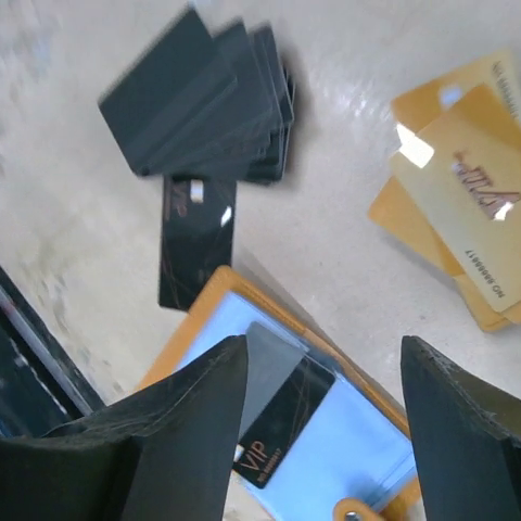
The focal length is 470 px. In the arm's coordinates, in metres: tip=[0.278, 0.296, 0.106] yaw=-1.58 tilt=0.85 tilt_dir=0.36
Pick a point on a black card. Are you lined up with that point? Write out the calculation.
Black card: at (266, 442)
Going straight down, the gripper lands at: (399, 311)
Offset right in the image ≈ -0.071 m
Offset up in the image ≈ -0.074 m
Image right, in the arm's axes = (cos(yaw), sin(yaw)) = (cos(-1.58), sin(-1.58)) = (-0.009, -1.000)
Image up, in the arm's axes = (-sin(yaw), cos(yaw)) = (1.000, -0.009)
Move = offset right × image right + offset up × image up = -0.071 × (-0.009, -1.000) + (-0.074) × (1.000, -0.009) = (-0.073, 0.072) m
Target = tip + move = (0.278, 0.296) + (-0.073, 0.072) = (0.205, 0.368) m
Distance to move = √((-0.073)² + 0.072²) = 0.103 m
Lined up (within 0.02 m)? 0.103 ≥ 0.02, so no
